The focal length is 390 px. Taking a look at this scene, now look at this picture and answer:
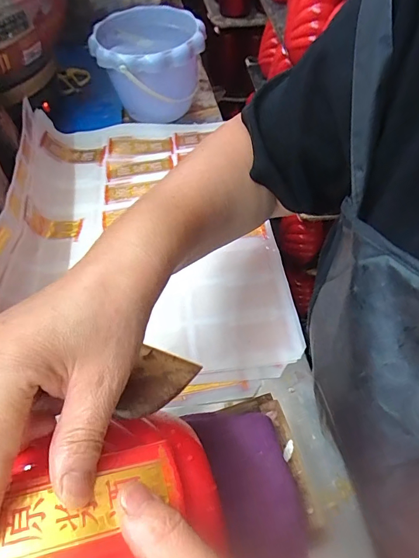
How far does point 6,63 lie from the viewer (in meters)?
0.47

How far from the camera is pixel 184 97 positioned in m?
0.59

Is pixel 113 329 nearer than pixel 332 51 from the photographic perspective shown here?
Yes

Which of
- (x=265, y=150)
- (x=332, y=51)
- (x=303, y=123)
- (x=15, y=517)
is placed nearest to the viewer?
(x=15, y=517)

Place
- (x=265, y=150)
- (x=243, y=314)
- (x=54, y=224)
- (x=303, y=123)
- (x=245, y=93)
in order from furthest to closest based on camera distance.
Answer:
(x=245, y=93), (x=54, y=224), (x=243, y=314), (x=265, y=150), (x=303, y=123)

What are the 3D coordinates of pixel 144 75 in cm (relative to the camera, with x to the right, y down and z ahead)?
(-8.6, -27.1, 52.4)

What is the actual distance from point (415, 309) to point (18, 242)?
39.6 cm

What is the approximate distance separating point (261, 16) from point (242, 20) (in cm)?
6.7

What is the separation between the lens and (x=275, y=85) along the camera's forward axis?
31.7 cm

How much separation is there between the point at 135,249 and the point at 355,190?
131mm

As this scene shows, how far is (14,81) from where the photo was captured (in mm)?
516

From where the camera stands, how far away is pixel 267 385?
36.4 centimetres

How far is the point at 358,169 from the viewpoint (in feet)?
0.73

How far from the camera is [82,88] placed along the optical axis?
705mm

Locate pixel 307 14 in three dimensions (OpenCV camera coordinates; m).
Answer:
(0.150, -0.404, 0.603)

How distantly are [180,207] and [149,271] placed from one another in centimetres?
6.0

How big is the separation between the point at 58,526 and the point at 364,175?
23.5cm

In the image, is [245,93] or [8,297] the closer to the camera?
[8,297]

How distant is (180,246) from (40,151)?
378 mm

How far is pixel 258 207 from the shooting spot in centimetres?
33.1

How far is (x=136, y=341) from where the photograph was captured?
20.0 cm

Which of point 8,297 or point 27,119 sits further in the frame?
point 27,119

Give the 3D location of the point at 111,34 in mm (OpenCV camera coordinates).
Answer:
(-152, -380, 614)
